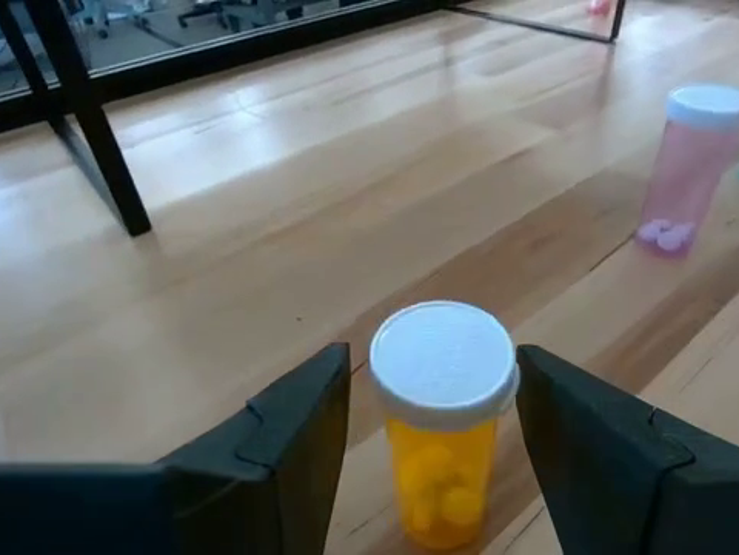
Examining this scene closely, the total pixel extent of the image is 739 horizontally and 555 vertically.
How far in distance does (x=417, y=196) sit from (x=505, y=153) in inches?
2.53

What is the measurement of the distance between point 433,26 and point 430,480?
0.479 m

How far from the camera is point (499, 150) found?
27.6 cm

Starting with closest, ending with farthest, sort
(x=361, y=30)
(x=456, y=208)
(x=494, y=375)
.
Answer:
(x=494, y=375), (x=456, y=208), (x=361, y=30)

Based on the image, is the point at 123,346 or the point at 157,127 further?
the point at 157,127

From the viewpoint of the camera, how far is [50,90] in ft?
1.161

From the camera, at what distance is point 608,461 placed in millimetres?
68

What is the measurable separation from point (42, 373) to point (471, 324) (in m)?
0.163

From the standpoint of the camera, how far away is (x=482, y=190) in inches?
9.71

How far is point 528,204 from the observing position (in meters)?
0.233

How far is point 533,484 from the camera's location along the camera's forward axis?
13.1 centimetres

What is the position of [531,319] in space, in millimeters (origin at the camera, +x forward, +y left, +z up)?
(177, -59, -15)

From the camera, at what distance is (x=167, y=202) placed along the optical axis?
0.264 metres

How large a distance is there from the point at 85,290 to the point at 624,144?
0.279 metres

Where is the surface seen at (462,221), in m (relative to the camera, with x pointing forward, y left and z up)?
(0.227, -0.043, 0.026)

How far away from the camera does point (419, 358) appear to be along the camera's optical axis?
0.283 ft

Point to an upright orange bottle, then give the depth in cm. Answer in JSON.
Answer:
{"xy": [439, 424], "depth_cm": 8.1}

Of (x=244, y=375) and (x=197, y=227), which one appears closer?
(x=244, y=375)
